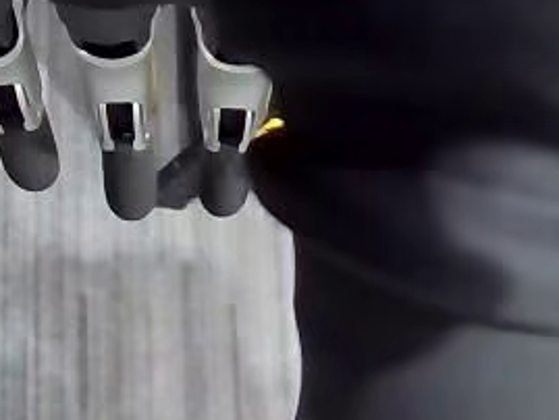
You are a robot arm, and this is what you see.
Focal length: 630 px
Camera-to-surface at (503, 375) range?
0.061 m
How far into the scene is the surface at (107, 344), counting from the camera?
0.637 m
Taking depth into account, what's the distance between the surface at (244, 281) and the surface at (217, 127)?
0.597 m
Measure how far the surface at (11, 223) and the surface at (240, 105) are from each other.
0.551 m
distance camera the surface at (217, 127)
0.157 m
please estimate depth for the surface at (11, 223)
0.628 m
